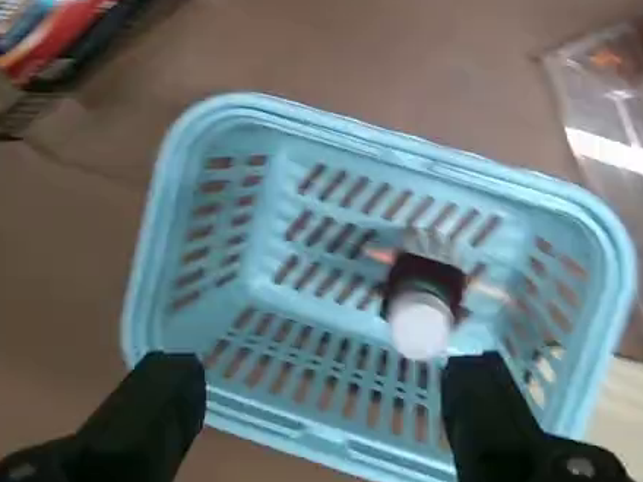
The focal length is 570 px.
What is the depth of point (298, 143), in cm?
54.6
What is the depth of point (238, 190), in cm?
49.1
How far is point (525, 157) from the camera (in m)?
0.529
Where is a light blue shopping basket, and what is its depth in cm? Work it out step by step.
Location: (255, 114)
Edges: (140, 235), (605, 372)
Size in the image = √((605 - 140)² + (372 - 235)²) = 485 px
Actual size ≈ 32.2 cm
Distance = focal length · actual size / size in the image = 570 · 32.2 / 485 = 37.8 cm
